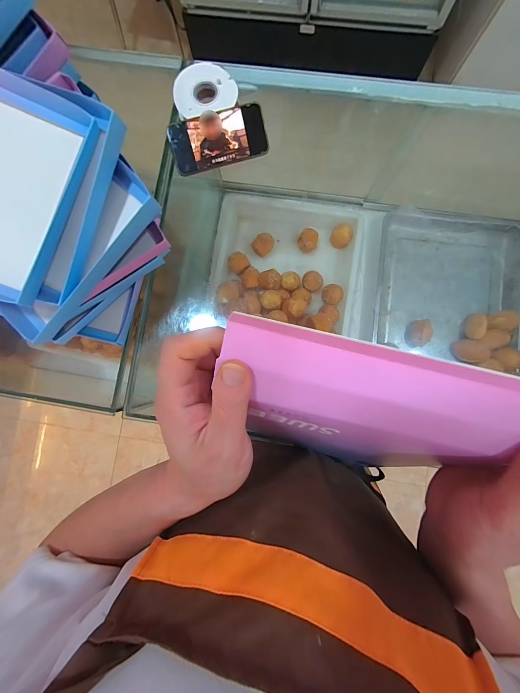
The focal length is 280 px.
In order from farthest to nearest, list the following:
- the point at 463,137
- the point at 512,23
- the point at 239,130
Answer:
the point at 512,23 → the point at 463,137 → the point at 239,130

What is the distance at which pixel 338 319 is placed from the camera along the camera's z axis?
745 millimetres

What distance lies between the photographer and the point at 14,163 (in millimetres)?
387

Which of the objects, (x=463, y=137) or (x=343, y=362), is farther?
(x=463, y=137)

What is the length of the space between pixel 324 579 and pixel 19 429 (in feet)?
6.020

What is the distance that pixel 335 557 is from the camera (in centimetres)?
21.2

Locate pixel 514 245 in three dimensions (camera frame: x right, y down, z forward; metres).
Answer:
(0.716, -0.286, 0.776)

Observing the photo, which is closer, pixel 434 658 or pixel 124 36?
pixel 434 658

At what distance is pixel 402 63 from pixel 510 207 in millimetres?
924

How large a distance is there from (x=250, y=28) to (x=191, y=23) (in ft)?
0.934

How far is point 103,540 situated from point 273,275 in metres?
0.642

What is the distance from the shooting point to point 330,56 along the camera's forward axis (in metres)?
1.347

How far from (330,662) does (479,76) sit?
2.116 meters

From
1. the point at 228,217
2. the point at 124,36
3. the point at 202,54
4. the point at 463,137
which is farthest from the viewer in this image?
the point at 124,36

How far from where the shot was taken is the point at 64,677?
5.95 inches

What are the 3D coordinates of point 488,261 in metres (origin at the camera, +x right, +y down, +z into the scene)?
(0.658, -0.245, 0.797)

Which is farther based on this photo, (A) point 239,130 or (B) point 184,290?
(B) point 184,290

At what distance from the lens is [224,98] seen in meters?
0.468

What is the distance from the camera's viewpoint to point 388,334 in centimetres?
78.7

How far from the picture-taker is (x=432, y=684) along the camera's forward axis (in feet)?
0.520

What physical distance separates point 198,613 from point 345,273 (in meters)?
0.796

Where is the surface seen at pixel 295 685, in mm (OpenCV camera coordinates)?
(18, 175, 143)

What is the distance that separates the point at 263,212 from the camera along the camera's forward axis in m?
0.822
